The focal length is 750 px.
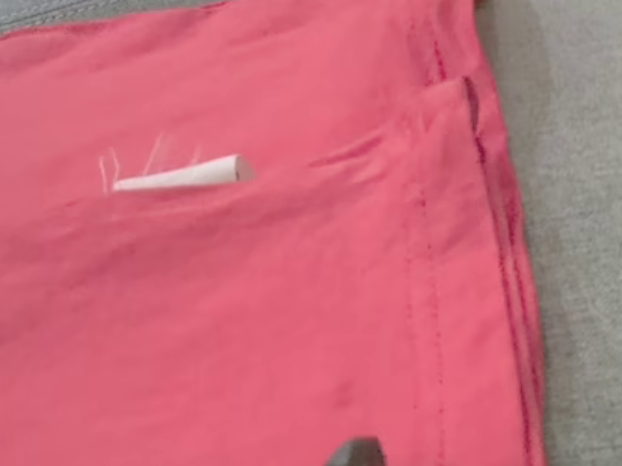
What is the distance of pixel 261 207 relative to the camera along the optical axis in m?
0.168

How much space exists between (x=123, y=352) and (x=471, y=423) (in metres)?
0.073

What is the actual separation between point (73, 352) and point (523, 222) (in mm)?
90

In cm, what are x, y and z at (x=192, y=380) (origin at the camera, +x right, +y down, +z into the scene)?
(-2.1, 2.7, 14.2)

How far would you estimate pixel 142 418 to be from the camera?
139 millimetres

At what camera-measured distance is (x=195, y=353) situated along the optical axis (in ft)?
0.482

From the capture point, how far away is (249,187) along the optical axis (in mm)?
174

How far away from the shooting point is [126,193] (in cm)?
18.7

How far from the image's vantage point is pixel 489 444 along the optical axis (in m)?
0.105

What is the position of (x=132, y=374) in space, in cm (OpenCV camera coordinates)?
(-3.2, 2.7, 14.8)

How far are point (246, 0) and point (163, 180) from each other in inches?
4.54

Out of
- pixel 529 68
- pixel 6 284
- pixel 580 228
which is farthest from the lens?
pixel 529 68

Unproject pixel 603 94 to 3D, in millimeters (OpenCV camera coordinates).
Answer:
(72, -36, 186)

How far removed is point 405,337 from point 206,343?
0.129ft

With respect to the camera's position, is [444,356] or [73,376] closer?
[444,356]

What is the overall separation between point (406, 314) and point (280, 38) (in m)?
0.148

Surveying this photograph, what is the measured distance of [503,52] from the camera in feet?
0.721

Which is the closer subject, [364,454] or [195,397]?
[364,454]

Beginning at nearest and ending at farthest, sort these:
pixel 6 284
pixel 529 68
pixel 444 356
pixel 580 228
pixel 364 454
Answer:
1. pixel 364 454
2. pixel 444 356
3. pixel 580 228
4. pixel 6 284
5. pixel 529 68

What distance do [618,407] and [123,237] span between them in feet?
0.361

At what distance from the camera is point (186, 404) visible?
138 millimetres

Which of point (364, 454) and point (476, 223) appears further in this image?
point (476, 223)

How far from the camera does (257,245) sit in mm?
162
